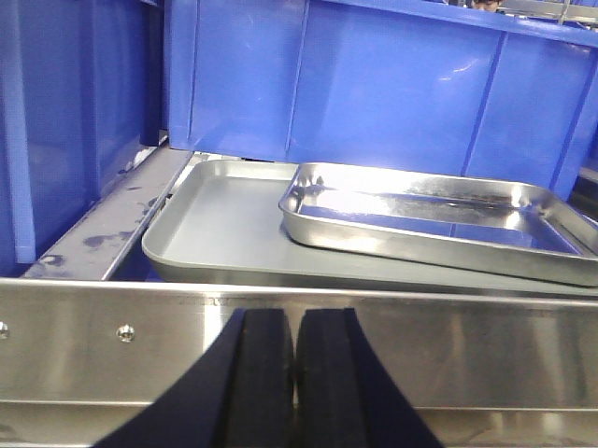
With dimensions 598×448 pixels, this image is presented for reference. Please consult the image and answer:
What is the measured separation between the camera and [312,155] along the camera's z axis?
0.49 m

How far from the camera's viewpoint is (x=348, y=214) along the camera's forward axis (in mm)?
421

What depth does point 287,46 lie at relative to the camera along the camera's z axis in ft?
1.50

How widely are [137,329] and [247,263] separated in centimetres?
9.4

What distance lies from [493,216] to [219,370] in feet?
1.36

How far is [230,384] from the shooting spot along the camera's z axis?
81 millimetres

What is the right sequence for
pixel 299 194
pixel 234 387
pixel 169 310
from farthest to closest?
1. pixel 299 194
2. pixel 169 310
3. pixel 234 387

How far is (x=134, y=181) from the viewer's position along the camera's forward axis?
1.310ft

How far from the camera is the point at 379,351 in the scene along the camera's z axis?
244 millimetres

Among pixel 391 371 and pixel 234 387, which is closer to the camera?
pixel 234 387

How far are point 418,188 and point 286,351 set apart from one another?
0.40m

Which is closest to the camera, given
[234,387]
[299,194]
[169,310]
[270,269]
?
[234,387]

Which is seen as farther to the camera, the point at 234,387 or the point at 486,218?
the point at 486,218

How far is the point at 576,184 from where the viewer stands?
51.6 cm

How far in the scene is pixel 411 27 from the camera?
1.477 ft

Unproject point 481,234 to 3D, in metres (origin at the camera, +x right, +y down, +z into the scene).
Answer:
(0.167, 0.025, 0.401)

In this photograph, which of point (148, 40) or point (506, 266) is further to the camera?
point (148, 40)

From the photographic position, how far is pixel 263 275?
11.12 inches

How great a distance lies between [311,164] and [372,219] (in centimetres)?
8.7

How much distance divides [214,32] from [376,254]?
275 mm

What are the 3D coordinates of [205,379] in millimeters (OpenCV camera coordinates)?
(-14, 31, 82)

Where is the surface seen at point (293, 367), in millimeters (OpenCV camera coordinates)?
(1, 31, 90)

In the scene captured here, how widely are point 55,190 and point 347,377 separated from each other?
0.25m
